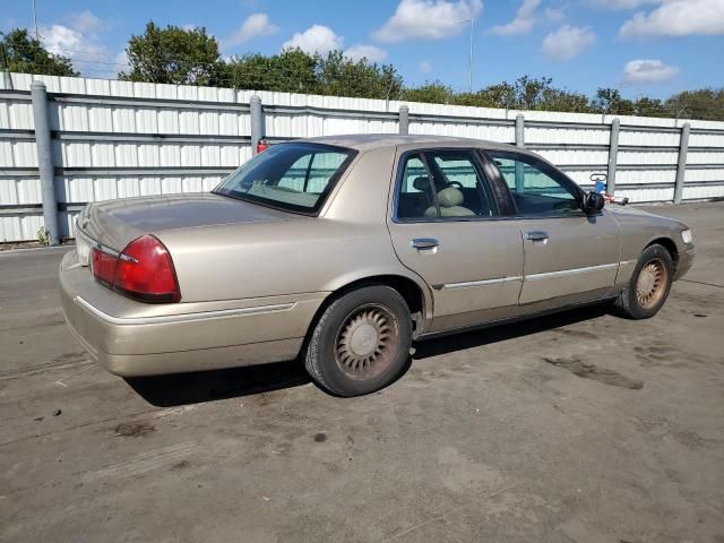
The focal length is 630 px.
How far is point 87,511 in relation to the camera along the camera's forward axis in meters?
2.65

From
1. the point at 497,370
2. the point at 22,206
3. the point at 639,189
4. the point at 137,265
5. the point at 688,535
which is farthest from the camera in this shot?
the point at 639,189

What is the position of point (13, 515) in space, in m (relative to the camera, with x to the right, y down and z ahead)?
(-1.45, 1.01, 2.62)

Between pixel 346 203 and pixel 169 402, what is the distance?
1.58 m

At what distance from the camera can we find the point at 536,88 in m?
35.5

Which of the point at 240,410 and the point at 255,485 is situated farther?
the point at 240,410

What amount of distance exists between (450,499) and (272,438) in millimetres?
1025

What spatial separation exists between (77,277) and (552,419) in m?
2.83

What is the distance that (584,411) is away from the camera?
3.74 m

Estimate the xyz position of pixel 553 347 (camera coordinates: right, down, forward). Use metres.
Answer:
(1.48, 0.59, 4.87)

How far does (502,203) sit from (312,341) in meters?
1.70

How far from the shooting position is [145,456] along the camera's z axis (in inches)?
123

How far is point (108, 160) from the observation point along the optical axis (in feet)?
31.0

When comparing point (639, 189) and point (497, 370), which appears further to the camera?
point (639, 189)

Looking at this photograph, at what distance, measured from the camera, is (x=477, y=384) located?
411 cm

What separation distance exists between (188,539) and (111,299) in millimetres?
1286

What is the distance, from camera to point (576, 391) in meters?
4.03

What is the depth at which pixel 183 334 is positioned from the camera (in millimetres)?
3127

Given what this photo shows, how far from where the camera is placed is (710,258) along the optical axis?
8.91 m

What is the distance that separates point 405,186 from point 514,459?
69.0 inches

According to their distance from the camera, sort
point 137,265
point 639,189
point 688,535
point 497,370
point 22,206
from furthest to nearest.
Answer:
point 639,189
point 22,206
point 497,370
point 137,265
point 688,535

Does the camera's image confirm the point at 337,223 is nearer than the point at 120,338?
No

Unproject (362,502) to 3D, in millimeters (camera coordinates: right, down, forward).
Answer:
(2, 1014, 2762)
